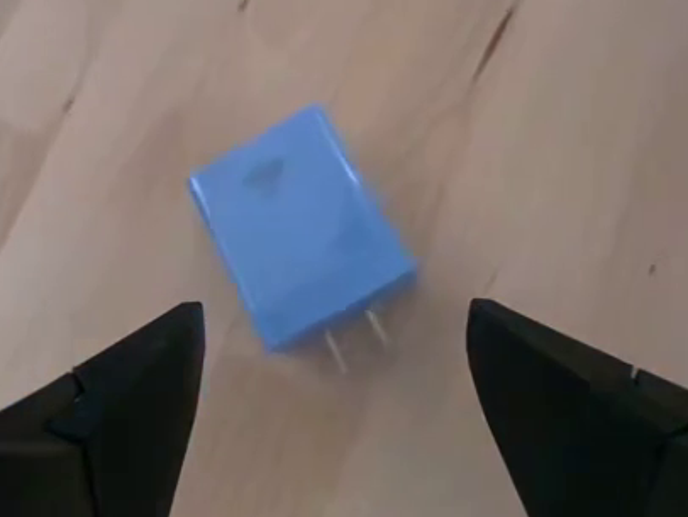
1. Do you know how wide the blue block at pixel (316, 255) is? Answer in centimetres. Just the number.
4
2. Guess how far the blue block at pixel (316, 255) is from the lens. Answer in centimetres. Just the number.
14
